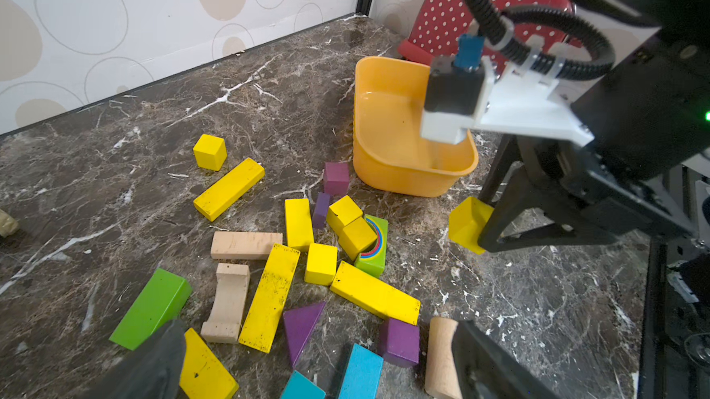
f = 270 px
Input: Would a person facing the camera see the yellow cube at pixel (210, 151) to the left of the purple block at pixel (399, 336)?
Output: no
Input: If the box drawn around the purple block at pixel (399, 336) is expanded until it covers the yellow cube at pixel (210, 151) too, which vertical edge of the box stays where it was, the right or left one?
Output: right
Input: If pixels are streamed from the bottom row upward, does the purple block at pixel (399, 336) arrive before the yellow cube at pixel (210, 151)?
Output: yes
